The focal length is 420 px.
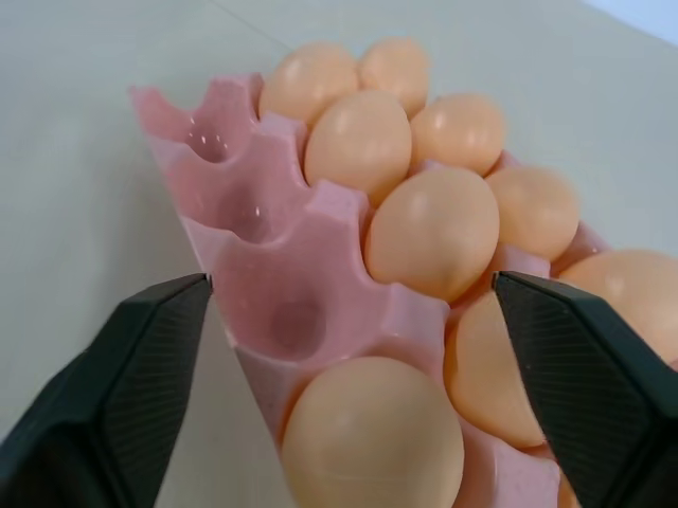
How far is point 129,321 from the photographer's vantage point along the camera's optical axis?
70 mm

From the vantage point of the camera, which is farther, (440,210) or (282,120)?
(282,120)

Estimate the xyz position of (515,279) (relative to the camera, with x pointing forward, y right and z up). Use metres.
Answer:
(0.094, 0.041, -0.006)

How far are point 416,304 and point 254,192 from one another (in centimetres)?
8.0

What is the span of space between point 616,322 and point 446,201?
0.199ft

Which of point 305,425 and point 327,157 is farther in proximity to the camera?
point 327,157

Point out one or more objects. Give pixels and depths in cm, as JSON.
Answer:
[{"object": "smooth pale orange egg", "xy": [371, 438], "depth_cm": 8.8}]

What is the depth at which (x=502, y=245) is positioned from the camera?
0.134m

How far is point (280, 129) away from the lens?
157 millimetres

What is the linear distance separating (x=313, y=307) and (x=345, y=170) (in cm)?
4.9

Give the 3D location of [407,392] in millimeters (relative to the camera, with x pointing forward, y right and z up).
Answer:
(95, 17, -32)

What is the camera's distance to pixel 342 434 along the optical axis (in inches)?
3.50

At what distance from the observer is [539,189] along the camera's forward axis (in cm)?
13.8

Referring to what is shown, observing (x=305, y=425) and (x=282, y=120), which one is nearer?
(x=305, y=425)

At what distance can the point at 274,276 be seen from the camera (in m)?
0.139

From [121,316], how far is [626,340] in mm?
83

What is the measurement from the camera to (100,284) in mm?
157

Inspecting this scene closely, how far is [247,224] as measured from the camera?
0.537ft
